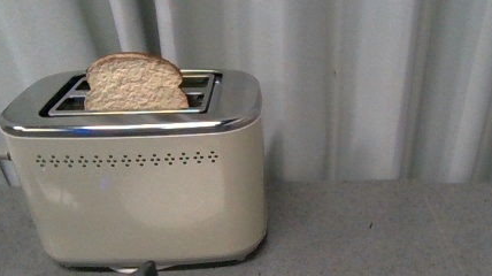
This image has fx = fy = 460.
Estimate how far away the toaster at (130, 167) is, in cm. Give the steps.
True span ~ 23.9 cm
Endpoints: (17, 173), (263, 162)
Apparent span = sqrt((263 - 17)**2 + (173 - 162)**2) = 246 px
Distance = focal length * true span / apparent span = 460 * 23.9 / 246 = 44.7 cm
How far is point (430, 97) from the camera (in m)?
0.655
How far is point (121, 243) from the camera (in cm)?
48.2
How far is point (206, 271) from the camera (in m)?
0.510
